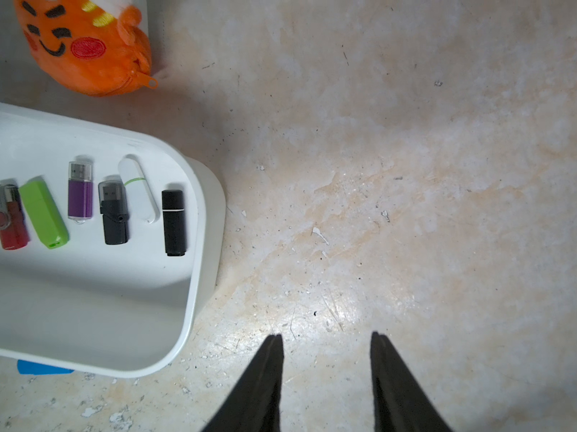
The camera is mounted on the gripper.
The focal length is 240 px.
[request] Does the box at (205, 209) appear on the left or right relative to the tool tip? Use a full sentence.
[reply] Relative to the end effector, the box at (205, 209) falls on the left.
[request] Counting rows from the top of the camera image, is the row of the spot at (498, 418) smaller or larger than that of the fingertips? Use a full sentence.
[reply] The row number is larger for the spot at (498, 418).
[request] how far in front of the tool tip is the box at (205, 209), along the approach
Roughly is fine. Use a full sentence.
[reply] Depth-wise, along the approach, the box at (205, 209) lies in front of the fingers by 0.09 m.
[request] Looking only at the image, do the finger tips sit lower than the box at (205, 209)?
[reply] Yes.
